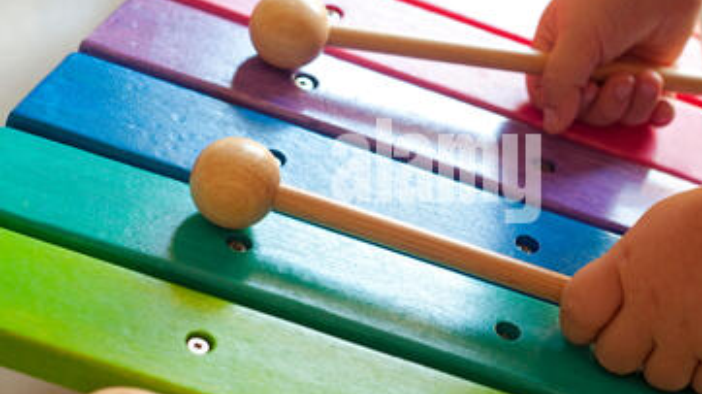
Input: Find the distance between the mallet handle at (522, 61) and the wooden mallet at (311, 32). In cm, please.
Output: 6.9 centimeters.
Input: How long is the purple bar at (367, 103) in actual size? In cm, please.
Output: 18.5 centimeters.
